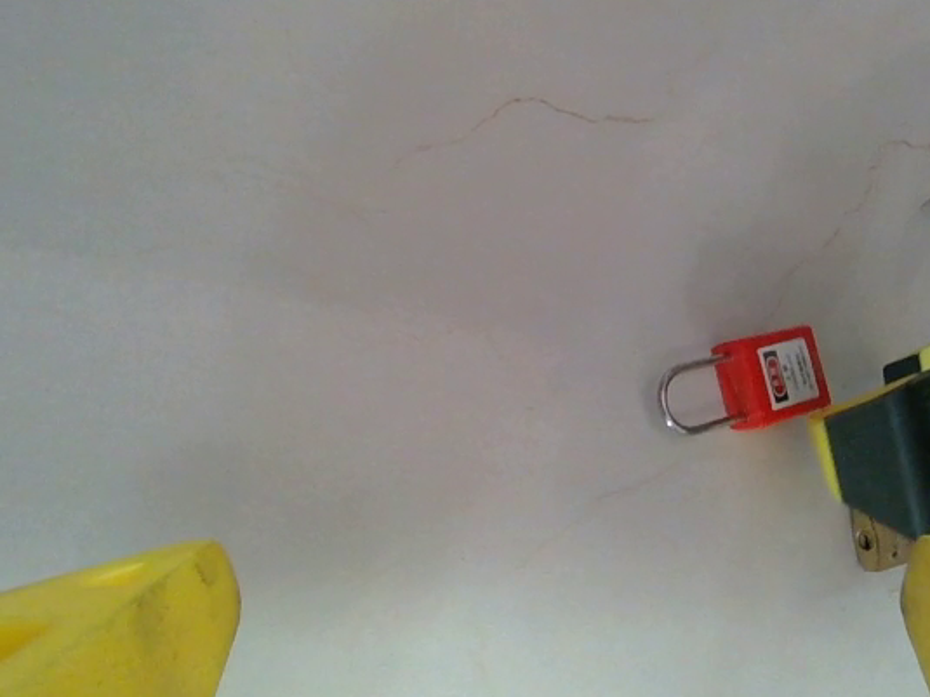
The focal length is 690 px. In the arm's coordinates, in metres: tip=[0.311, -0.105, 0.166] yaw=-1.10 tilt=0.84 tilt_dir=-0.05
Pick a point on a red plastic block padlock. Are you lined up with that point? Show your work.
Red plastic block padlock: pixel (770, 374)
Going straight down, the gripper lands at: (344, 534)
Error right in the picture ≈ 0.170 m
Error up in the picture ≈ 0.061 m
Picture right, in the arm's axes = (cos(yaw), sin(yaw)) = (cos(-1.10), sin(-1.10)) = (0.454, -0.891)
Picture up, in the arm's axes = (-sin(yaw), cos(yaw)) = (0.891, 0.454)
Move = error right × picture right + error up × picture up = 0.170 × (0.454, -0.891) + 0.061 × (0.891, 0.454) = (0.132, -0.124) m
New position = tip + move = (0.311, -0.105) + (0.132, -0.124) = (0.443, -0.229) m
Distance to move = √(0.132² + (-0.124)²) = 0.181 m
Lined up (within 0.02 m)? 0.181 ≥ 0.02, so no
